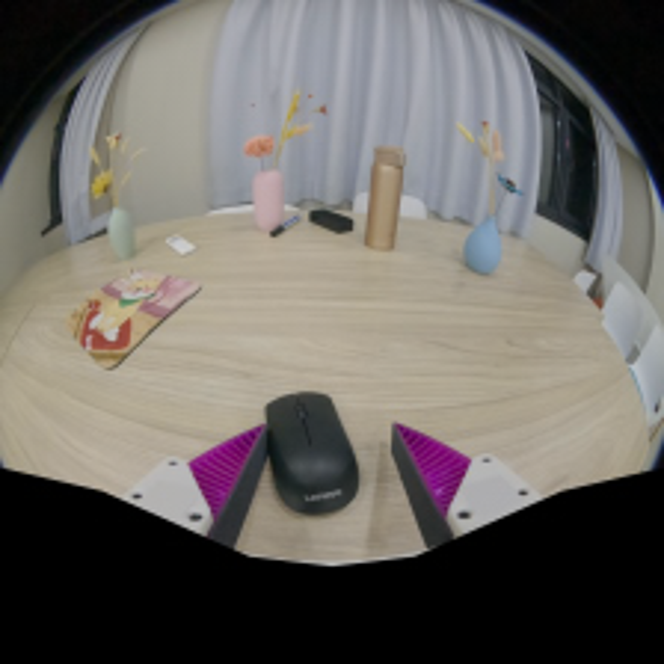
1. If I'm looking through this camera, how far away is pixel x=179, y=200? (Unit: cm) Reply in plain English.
Around 99.6cm.
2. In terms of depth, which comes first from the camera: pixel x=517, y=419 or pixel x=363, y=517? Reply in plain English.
I'd say pixel x=363, y=517.
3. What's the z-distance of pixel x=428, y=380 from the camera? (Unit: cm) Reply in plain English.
About 25.5cm.
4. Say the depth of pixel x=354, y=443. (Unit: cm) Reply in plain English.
The depth is 19.9cm.
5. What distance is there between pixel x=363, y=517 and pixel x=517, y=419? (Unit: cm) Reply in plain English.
Straight line: 19.2cm.
